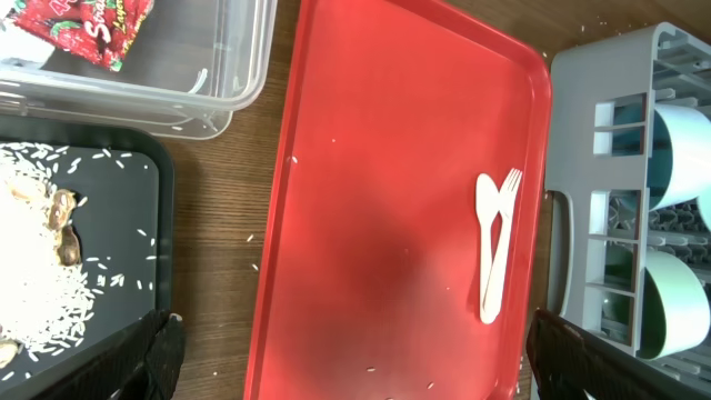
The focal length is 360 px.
the red tray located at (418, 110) z-depth: 338 mm
fingers to the white fork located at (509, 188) forward along the tool axis: 285 mm
the red tray lateral position vs fingertips: right: 58 mm
